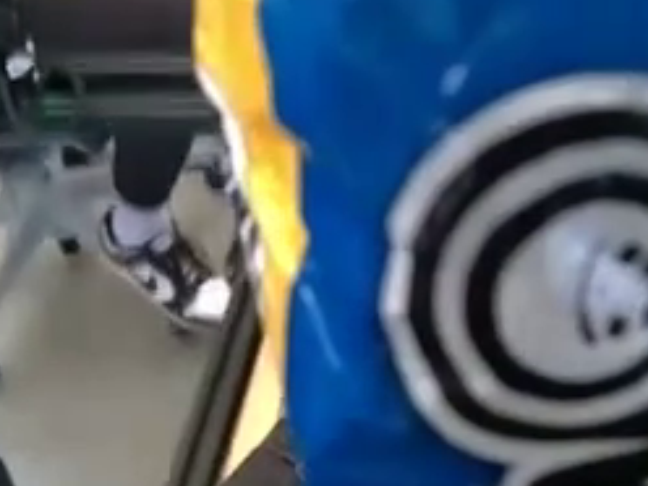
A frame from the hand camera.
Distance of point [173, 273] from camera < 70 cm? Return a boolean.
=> false
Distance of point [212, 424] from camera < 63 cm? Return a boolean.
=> true
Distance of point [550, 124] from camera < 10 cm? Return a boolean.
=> true
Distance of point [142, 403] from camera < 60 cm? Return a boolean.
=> false
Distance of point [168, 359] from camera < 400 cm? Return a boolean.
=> true
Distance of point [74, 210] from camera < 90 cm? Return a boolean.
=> false
